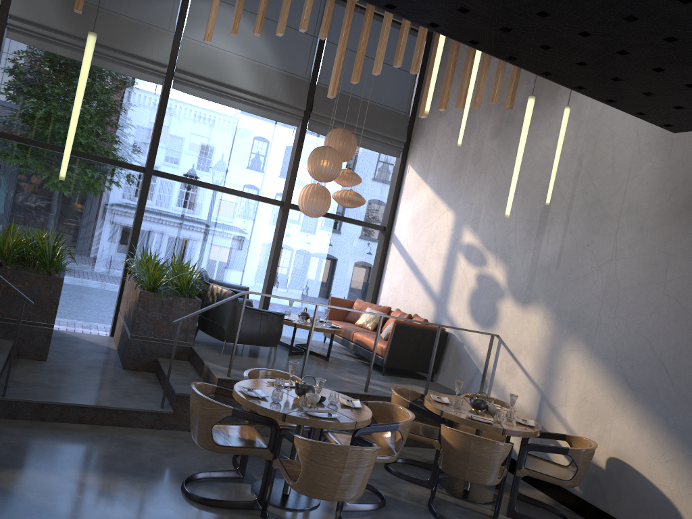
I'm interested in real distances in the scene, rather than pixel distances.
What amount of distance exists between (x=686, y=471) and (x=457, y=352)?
129 inches

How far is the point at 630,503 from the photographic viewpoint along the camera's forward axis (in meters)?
5.19

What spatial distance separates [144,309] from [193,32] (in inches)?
163

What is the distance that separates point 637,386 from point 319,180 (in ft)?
14.7

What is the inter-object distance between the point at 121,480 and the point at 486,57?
592cm

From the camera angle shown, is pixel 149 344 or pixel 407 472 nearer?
pixel 407 472

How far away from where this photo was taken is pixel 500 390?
6910mm

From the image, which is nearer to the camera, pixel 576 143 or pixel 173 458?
pixel 173 458

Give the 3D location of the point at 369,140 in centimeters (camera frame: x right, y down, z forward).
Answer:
(38, -192, 968)

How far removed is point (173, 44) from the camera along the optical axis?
8.32 m

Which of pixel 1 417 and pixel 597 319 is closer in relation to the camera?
pixel 1 417

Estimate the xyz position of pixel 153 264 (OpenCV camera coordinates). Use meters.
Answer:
(-2.31, 0.06, 7.21)

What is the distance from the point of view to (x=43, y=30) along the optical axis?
25.1 feet

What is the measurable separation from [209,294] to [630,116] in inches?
197

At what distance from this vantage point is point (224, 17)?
8.59 meters

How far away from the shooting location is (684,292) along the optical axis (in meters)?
5.12

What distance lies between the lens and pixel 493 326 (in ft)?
23.7

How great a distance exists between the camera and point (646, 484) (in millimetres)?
5091

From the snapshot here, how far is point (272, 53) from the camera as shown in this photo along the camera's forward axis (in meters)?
8.91

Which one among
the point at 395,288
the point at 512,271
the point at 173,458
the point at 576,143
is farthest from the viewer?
the point at 395,288

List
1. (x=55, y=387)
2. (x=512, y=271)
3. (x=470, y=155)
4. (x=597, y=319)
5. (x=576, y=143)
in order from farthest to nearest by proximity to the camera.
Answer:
(x=470, y=155)
(x=512, y=271)
(x=576, y=143)
(x=597, y=319)
(x=55, y=387)

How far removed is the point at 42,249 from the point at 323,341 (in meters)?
4.63

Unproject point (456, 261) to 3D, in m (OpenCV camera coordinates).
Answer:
(1.51, 0.02, 8.17)
